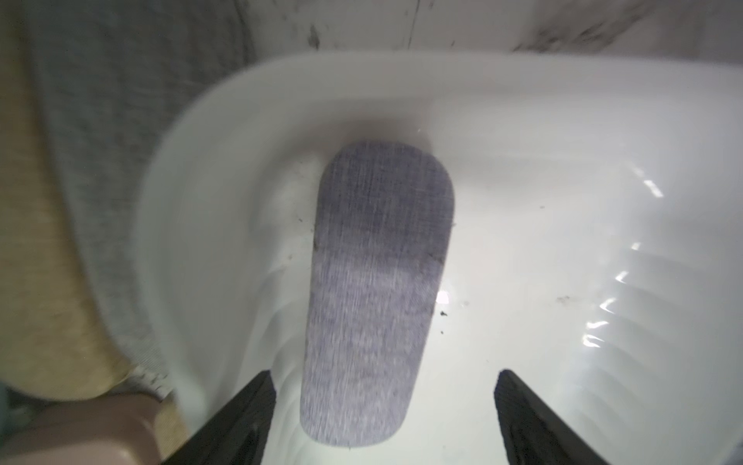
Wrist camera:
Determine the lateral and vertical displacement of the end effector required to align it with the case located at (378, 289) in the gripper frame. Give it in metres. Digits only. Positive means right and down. 0.000, -0.021
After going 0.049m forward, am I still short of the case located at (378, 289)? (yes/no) no
